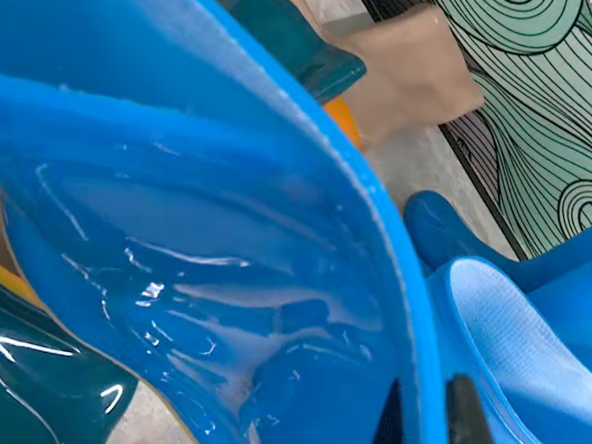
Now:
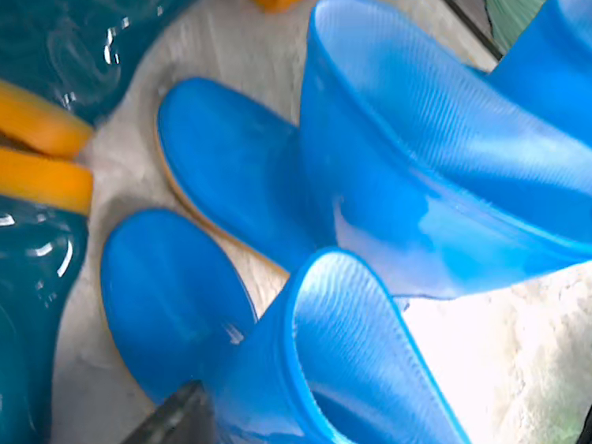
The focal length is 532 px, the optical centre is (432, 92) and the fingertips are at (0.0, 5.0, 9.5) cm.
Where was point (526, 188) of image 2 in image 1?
[570, 425]
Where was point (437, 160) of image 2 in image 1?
[505, 388]
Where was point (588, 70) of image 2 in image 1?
out of view
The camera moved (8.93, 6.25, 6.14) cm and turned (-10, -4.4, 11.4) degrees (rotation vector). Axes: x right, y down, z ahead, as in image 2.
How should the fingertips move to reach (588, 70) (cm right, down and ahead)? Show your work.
In image 1: out of view, so can't triangulate
Depth ≈ 29.2 cm
Right of the camera = (x - centre x) * depth / focal length = (588 - 432) * 29.2 / 532 = 8.6 cm
Down from the camera = (y - centre y) * depth / focal length = (70 - 92) * 29.2 / 532 = -1.2 cm
From the fingertips = (right, down, depth) - fingertips = (8.6, -1.2, 29.2) - (0.0, 5.0, 9.5) = (8.6, -6.2, 19.7) cm
Would closing now pinch that exact spot? no
